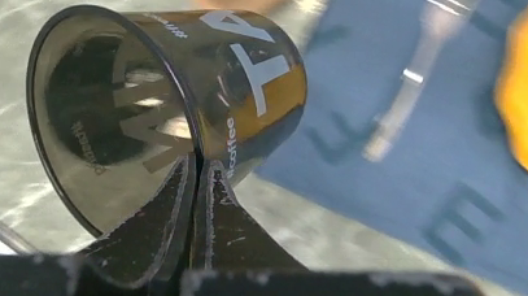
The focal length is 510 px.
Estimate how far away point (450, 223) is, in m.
0.406
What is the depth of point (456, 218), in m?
0.405
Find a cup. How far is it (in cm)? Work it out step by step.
Pixel: (131, 91)
Edge pixels: (34, 140), (292, 42)
Apparent size = sqrt((292 - 34)**2 + (140 - 42)**2) = 276 px
True size ~ 11.1 cm
Distance from the camera = focal length * true size / apparent size = 510 * 11.1 / 276 = 20.5 cm
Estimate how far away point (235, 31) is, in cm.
18.6
